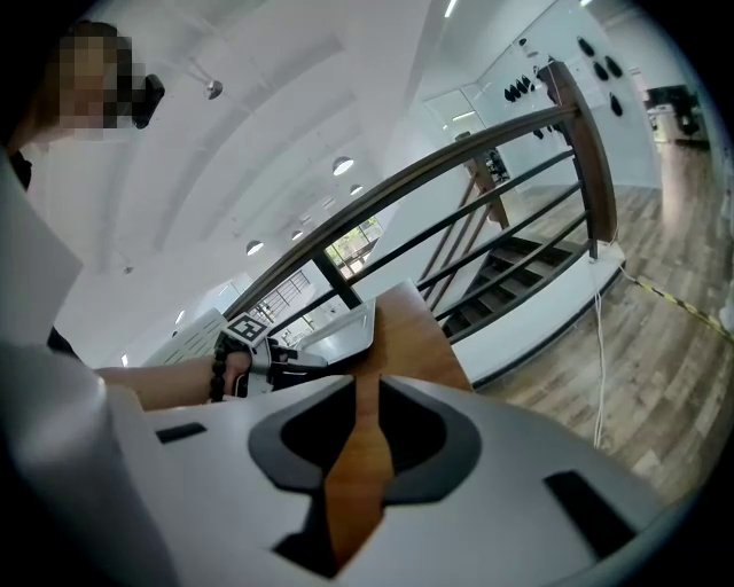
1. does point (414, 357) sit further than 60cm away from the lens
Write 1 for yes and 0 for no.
0
